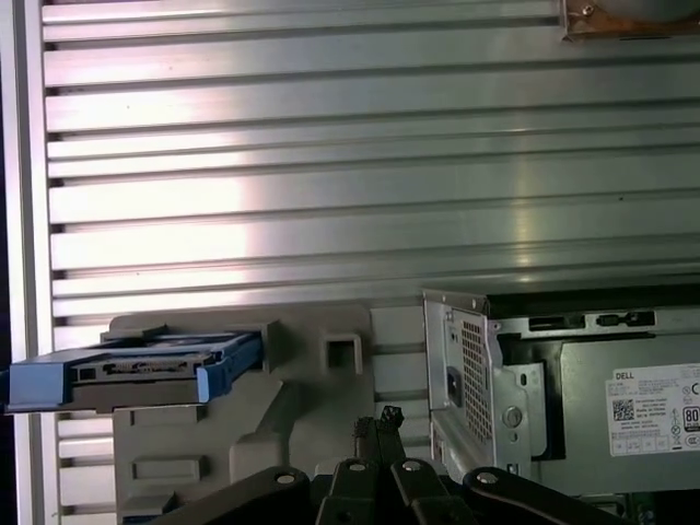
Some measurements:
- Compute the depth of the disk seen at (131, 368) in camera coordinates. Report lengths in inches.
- About 8.4 inches.
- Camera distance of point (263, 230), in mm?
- It's 369 millimeters away.
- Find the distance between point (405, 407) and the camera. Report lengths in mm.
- That's 365 millimeters.
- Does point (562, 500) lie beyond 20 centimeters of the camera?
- no
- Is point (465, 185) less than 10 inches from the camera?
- no
